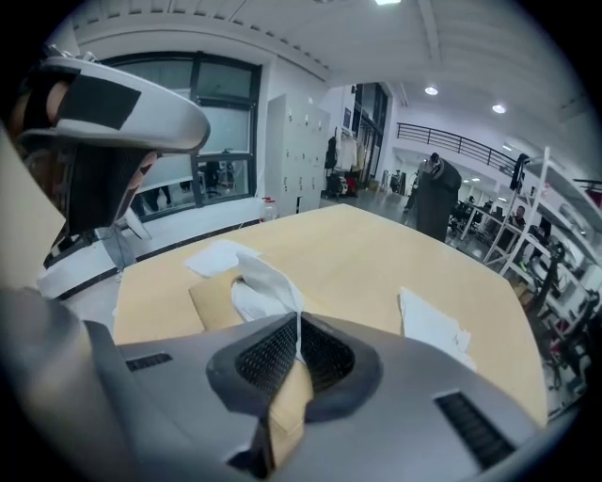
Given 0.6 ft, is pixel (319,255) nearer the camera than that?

No

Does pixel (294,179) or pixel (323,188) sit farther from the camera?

Pixel (323,188)

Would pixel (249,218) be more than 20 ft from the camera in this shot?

No

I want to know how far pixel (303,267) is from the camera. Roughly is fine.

1 ft

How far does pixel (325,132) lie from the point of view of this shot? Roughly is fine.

6 ft

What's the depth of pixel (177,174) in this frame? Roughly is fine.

5 ft

